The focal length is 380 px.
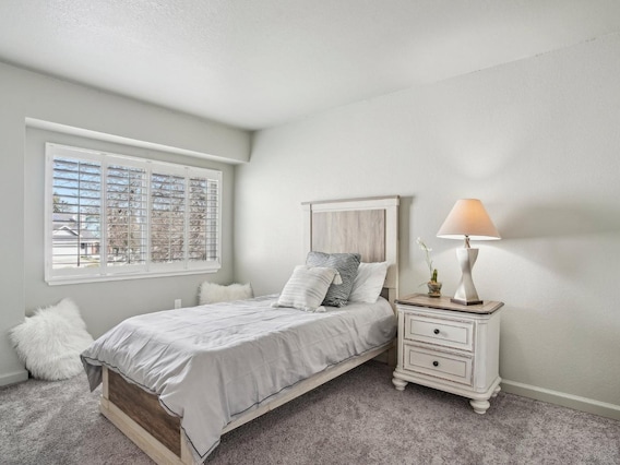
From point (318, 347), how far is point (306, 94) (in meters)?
2.32

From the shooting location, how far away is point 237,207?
5.05m

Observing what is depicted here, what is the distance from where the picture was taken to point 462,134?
10.2ft

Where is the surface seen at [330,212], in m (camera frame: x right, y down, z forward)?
(0.21, -0.21, 3.95)

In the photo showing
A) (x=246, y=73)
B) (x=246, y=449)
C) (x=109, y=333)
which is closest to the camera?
(x=246, y=449)

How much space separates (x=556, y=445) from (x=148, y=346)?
2.38m

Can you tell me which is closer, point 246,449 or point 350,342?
point 246,449

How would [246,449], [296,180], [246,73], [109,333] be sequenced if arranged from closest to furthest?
1. [246,449]
2. [109,333]
3. [246,73]
4. [296,180]

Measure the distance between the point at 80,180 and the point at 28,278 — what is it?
1001 mm

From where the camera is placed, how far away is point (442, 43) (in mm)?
2597

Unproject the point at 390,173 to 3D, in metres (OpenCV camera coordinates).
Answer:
(0.76, -0.56, 3.55)

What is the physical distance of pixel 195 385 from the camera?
1809 millimetres

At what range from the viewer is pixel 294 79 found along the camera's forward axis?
10.5 feet

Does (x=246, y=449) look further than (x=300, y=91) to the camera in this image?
No

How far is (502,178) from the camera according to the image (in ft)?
9.53

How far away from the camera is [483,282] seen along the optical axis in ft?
9.78

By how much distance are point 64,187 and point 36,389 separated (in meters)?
1.77

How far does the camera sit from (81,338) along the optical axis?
134 inches

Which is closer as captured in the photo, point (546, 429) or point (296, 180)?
point (546, 429)

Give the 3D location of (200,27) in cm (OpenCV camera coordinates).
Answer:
(-70, -132, 243)

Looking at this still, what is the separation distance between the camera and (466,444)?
2126mm

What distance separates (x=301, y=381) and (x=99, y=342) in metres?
1.34

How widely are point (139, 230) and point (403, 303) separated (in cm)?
291
